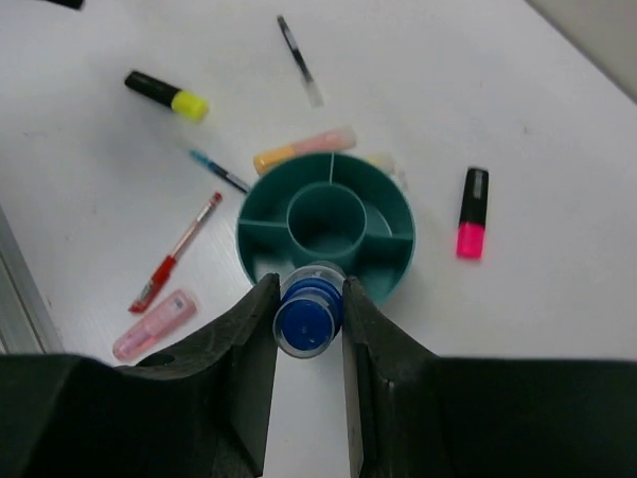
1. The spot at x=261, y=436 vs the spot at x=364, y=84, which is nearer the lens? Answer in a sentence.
The spot at x=261, y=436 sits closer.
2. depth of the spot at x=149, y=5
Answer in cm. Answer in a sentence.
It's 54.8 cm away.
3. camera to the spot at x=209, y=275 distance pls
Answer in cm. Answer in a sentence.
That's 42.9 cm.
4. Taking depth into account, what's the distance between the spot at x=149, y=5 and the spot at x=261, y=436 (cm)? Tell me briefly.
Roughly 60.7 cm.
